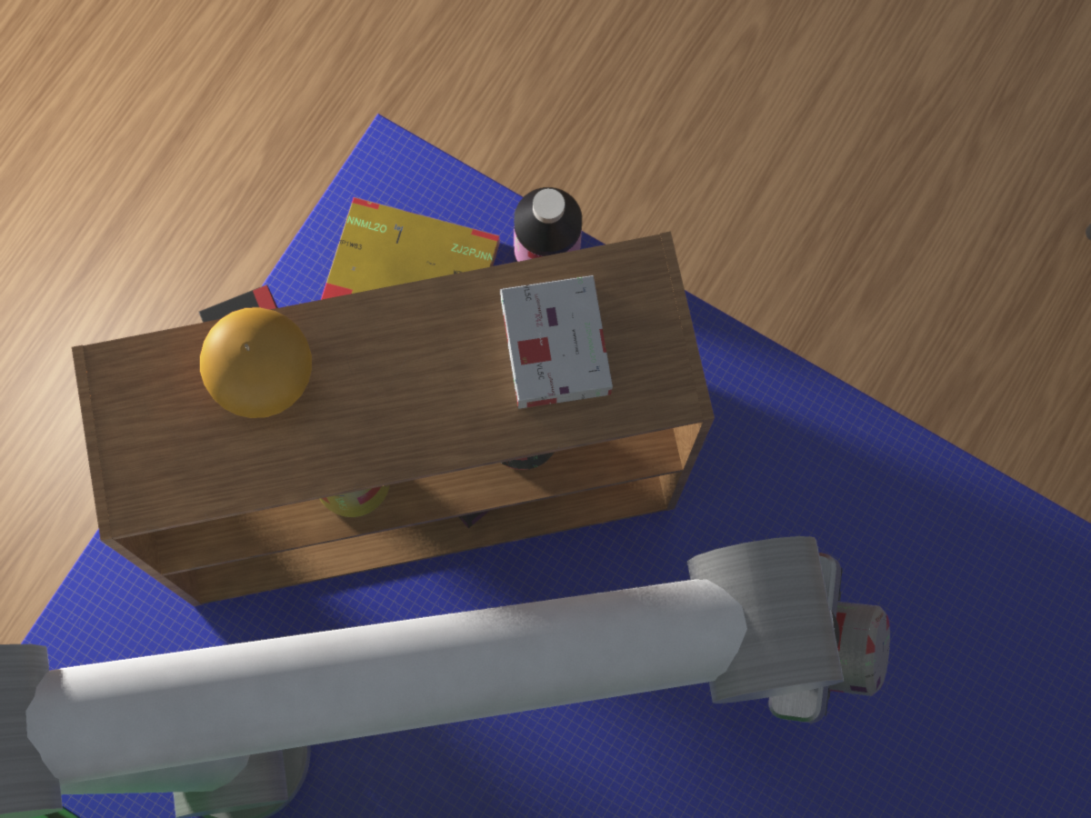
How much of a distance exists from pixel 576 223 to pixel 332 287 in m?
0.261

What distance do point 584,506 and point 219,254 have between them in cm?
104.3

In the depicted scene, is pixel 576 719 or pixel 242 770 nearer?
pixel 242 770

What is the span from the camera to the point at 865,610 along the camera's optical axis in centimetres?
155.6

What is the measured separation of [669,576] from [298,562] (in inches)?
14.30

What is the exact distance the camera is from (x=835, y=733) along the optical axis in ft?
5.681

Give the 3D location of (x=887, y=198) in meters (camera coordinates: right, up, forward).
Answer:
(0.504, 0.310, 2.652)

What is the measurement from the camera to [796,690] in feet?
4.542

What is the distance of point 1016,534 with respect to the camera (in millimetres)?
1779

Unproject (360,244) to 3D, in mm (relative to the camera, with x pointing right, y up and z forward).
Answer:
(-187, 166, 1820)

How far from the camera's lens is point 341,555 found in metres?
1.759

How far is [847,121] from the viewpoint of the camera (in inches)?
105.50

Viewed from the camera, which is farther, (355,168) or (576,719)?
(355,168)

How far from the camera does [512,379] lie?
1.406 metres

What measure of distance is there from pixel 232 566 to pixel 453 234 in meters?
0.398

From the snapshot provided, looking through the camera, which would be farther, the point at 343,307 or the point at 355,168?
the point at 355,168

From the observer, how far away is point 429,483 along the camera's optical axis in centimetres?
158.1
